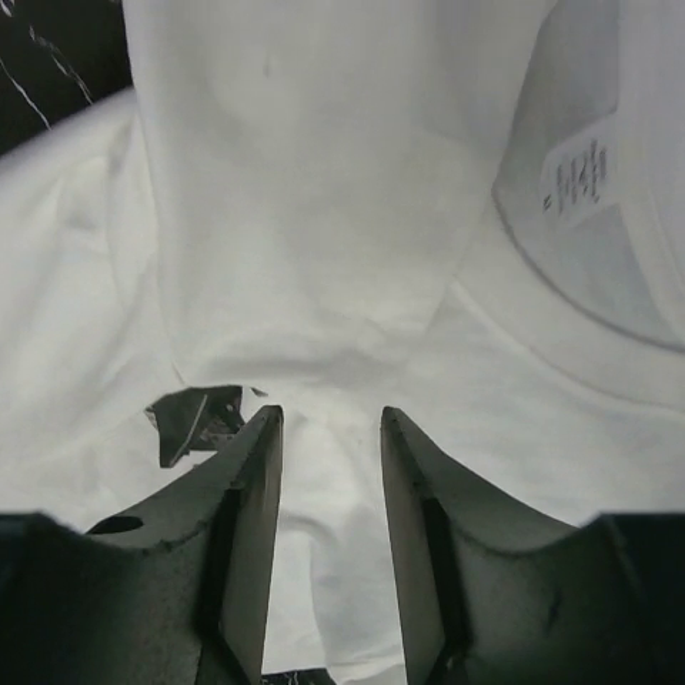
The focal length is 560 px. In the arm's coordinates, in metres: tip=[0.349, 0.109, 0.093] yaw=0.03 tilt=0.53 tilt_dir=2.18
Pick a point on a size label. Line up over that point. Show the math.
Size label: at (580, 167)
Going straight down, the gripper lands at: (392, 319)
Gap right in the image ≈ 0.058 m
Gap up in the image ≈ 0.059 m
Image right, in the arm's axes = (cos(yaw), sin(yaw)) = (cos(0.03), sin(0.03)) = (1.000, 0.030)
Image up, in the arm's axes = (-sin(yaw), cos(yaw)) = (-0.030, 1.000)
Move = gap right · image right + gap up · image up = 0.058 · (1.000, 0.030) + 0.059 · (-0.030, 1.000) = (0.056, 0.061) m
Target = tip + move = (0.349, 0.109) + (0.056, 0.061) = (0.405, 0.170) m
Length of the move = √(0.056² + 0.061²) = 0.083 m
Already lined up (within 0.02 m)? 0.083 ≥ 0.02, so no
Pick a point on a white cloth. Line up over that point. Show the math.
White cloth: at (310, 250)
Going straight down, the gripper lands at: (392, 319)
Gap right in the image ≈ -0.032 m
Gap up in the image ≈ 0.025 m
Image right, in the arm's axes = (cos(yaw), sin(yaw)) = (cos(0.03), sin(0.03)) = (1.000, 0.030)
Image up, in the arm's axes = (-sin(yaw), cos(yaw)) = (-0.030, 1.000)
Move = gap right · image right + gap up · image up = -0.032 · (1.000, 0.030) + 0.025 · (-0.030, 1.000) = (-0.033, 0.024) m
Target = tip + move = (0.349, 0.109) + (-0.033, 0.024) = (0.316, 0.133) m
Length of the move = √((-0.033)² + 0.024²) = 0.041 m
Already lined up (within 0.02 m)? 0.041 ≥ 0.02, so no
